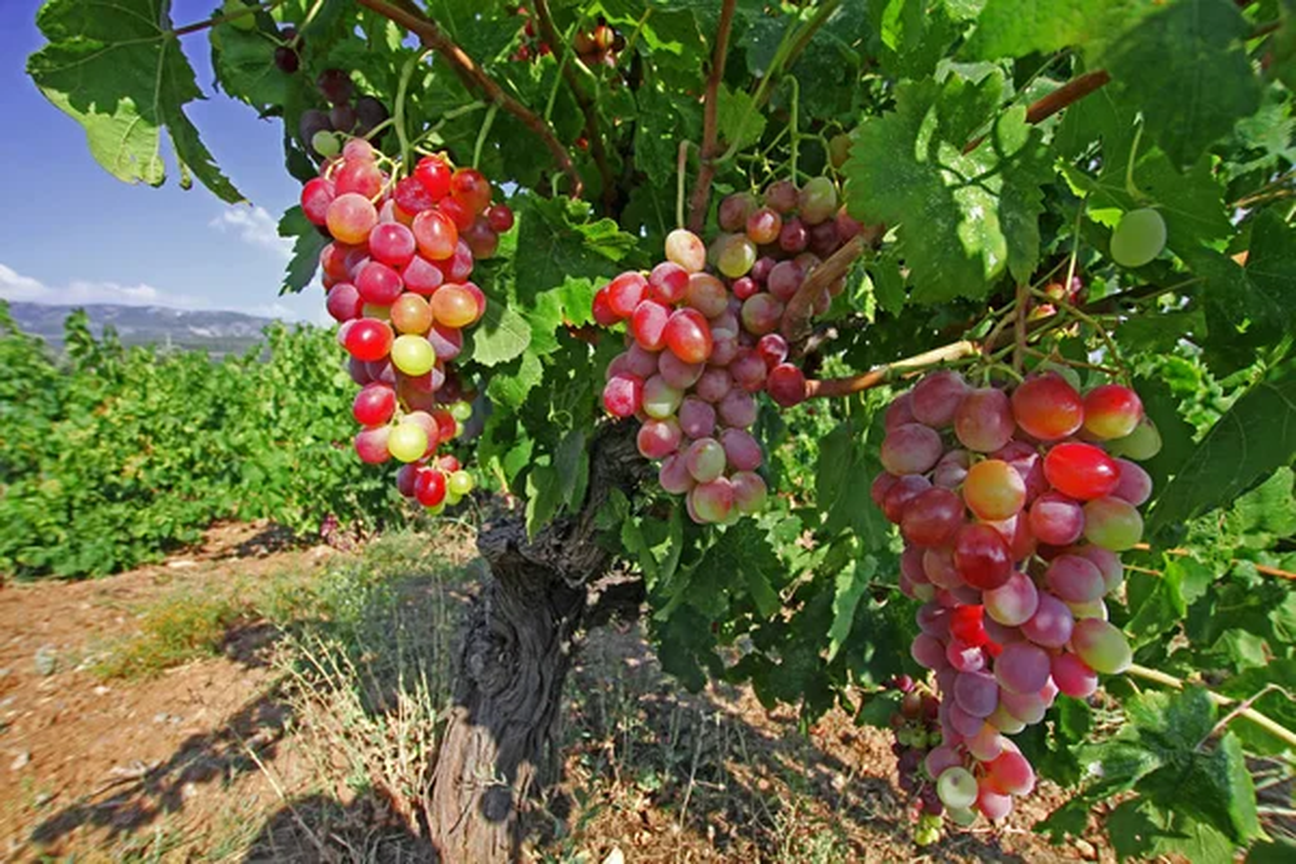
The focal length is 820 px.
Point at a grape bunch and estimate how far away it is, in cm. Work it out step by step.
Position in the image: (1011, 556)
Edge pixels: (986, 815), (1029, 379)
Size in the image = √((1029 - 986)² + (815 - 379)²) = 438 px
Actual size ≈ 25.5 cm
Depth = focal length × actual size / size in the image = 820 × 25.5 / 438 = 47.7 cm
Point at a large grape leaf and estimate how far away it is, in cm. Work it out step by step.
Position in the image: (951, 186)
Edge pixels: (912, 83), (990, 284)
Size in the image = √((990 - 912)² + (284 - 83)²) = 216 px
Actual size ≈ 11.8 cm
Depth = focal length × actual size / size in the image = 820 × 11.8 / 216 = 44.8 cm
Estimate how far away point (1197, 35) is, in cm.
30.4
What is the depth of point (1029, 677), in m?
0.476
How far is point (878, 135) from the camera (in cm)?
45.2
